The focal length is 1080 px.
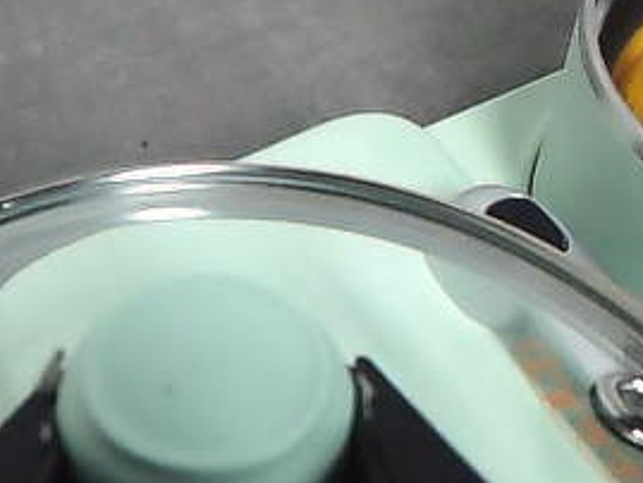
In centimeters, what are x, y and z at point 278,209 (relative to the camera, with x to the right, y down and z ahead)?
(-0.7, -0.6, 18.8)

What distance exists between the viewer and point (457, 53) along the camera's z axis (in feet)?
1.686

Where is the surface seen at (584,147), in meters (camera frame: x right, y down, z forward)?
(0.079, -0.029, 0.338)

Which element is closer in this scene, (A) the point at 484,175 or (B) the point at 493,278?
(B) the point at 493,278

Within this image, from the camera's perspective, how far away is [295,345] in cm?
11.2

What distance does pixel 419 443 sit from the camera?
0.332 feet

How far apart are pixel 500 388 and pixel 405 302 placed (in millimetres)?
20

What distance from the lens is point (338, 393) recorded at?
0.109 meters

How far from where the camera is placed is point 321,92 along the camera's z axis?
49.5cm

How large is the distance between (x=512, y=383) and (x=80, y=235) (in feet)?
0.242

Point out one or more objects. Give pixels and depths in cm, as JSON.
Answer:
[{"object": "mint-green knob", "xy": [204, 405], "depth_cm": 10.4}]

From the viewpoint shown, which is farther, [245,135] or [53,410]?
[245,135]

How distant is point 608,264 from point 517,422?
0.180m

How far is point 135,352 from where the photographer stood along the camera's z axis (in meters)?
0.109

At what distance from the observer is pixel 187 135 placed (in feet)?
1.560

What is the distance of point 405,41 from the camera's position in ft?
1.696

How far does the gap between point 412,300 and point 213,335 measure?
0.076 metres

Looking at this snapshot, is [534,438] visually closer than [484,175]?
Yes
